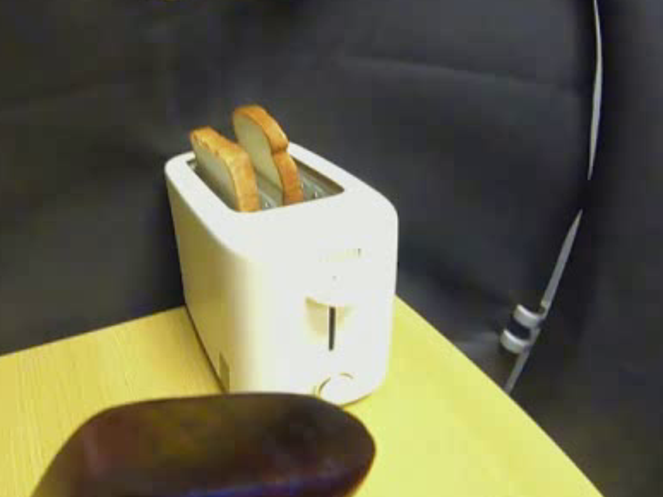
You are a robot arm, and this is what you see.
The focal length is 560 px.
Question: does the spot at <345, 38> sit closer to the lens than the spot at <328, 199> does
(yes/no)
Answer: No

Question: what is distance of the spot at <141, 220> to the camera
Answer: 459 millimetres

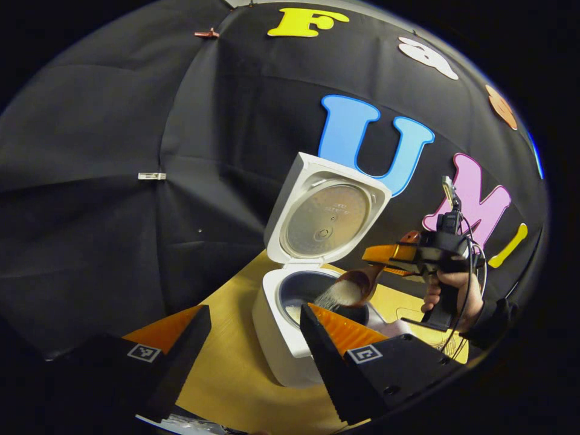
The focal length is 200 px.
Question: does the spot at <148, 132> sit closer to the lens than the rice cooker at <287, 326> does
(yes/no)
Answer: No

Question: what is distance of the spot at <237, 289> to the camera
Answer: 484 millimetres

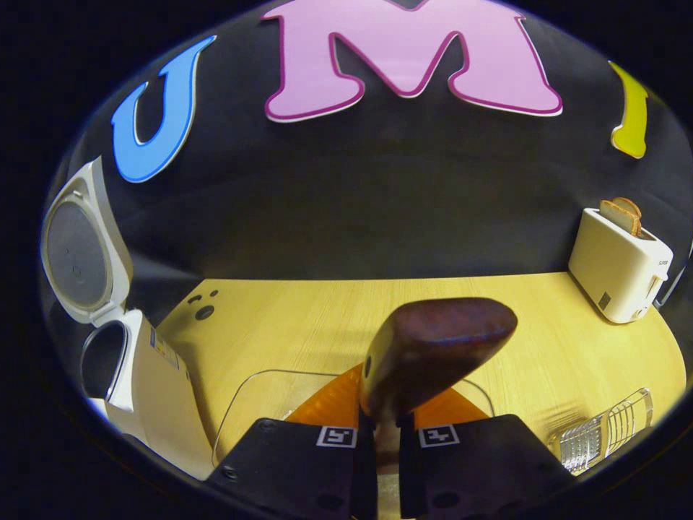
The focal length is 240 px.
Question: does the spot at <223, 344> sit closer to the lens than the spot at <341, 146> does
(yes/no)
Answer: No

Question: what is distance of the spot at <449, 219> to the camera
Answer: 320 millimetres

